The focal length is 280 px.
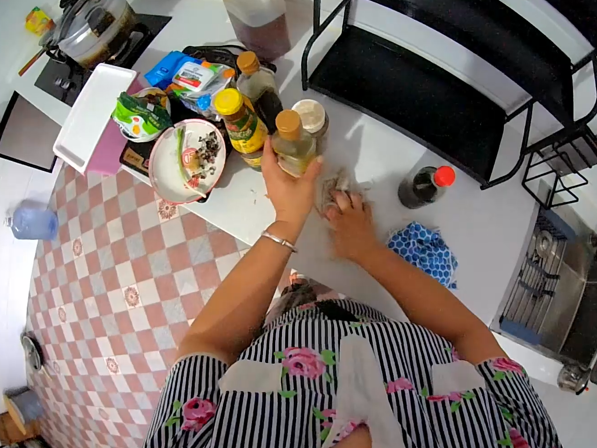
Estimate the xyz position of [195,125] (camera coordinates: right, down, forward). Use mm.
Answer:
(-219, -208, 536)

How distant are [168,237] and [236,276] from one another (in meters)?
1.277

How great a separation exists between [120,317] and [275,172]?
166.7 centimetres

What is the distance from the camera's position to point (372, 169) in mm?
592

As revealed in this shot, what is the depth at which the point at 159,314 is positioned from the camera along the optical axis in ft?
4.838

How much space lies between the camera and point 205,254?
1487 millimetres

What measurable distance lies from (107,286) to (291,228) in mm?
1756

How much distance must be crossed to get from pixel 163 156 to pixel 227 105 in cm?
27.7

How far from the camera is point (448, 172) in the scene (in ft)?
1.298

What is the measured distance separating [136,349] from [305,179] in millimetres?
1759

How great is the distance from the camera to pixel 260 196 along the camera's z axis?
612 millimetres

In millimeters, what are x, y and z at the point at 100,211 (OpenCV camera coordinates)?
(-1360, -86, 1556)

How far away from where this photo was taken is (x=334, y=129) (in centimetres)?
60.4

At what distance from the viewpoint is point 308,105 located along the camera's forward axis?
1.497 feet

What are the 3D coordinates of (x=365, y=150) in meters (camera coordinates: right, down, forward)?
(0.149, -0.164, 0.595)

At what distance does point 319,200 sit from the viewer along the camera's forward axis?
569 millimetres

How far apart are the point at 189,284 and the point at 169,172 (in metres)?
1.087

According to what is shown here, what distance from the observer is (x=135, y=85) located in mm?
544
